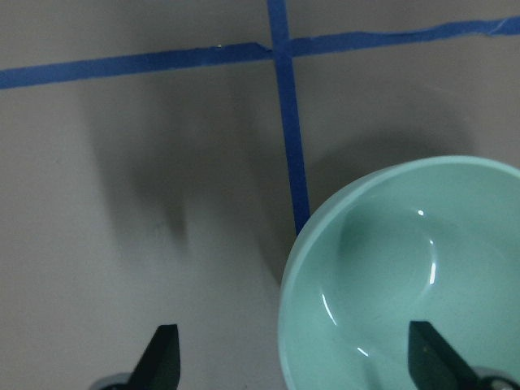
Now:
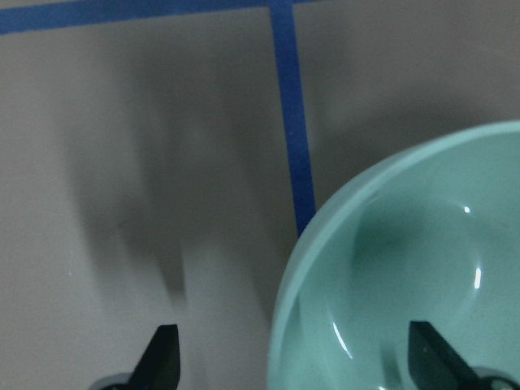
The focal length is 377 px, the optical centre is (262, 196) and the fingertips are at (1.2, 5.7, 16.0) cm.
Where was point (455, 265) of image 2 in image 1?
[418, 257]
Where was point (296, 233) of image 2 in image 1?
[295, 231]
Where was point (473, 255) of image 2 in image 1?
[431, 249]
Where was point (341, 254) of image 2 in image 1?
[329, 248]
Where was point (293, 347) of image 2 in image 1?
[290, 315]
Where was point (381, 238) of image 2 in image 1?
[360, 235]
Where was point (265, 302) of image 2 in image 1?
[267, 283]
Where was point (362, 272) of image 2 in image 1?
[346, 262]
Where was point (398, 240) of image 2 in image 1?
[374, 237]
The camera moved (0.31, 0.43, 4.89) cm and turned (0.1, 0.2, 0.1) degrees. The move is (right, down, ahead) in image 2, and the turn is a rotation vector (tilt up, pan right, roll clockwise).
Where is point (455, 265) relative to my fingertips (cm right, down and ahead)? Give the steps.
Same point in image 1: (418, 257)
Lens distortion: small
Corrected for the turn = (418, 257) rotated by (-0.1, -0.2, -0.1) degrees = (417, 257)
Parallax in x = 417 − 455 = -38 px
Pixels from centre = 417 − 262 = 155 px
Depth = (focal length × move right − pixels from centre × move ahead) / parallax = (377 × 0.31 − 155 × 4.89) / (-38) = (116.87 − 757.95) / (-38) = -641.08 / (-38) = 16.9 cm
Right of the camera = (x − centre x) × depth / focal length = (455 − 262) × 16.9 / 377 = 8.7 cm
Down from the camera = (y − centre y) × depth / focal length = (265 − 196) × 16.9 / 377 = 3.1 cm
From the fingertips = (right, down, depth) − fingertips = (8.7, 3.1, 16.9) − (1.2, 5.7, 16.0) = (7.5, -2.6, 0.9) cm
Would the fingertips close on that exact spot? no
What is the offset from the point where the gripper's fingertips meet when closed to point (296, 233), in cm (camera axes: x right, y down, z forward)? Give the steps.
Same point in image 1: (295, 231)
Lens distortion: small
Corrected for the turn = (295, 231) rotated by (-0.1, -0.2, -0.1) degrees = (294, 232)
Parallax in x = 294 − 296 = -2 px, too small to triangulate
Depth ≈ 17.4 cm
Right of the camera = (x − centre x) × depth / focal length = (296 − 262) × 17.4 / 377 = 1.6 cm
Down from the camera = (y − centre y) × depth / focal length = (233 − 196) × 17.4 / 377 = 1.7 cm
From the fingertips = (right, down, depth) − fingertips = (1.6, 1.7, 17.4) − (1.2, 5.7, 16.0) = (0.4, -4.0, 1.4) cm
Would the fingertips close on that exact spot? no
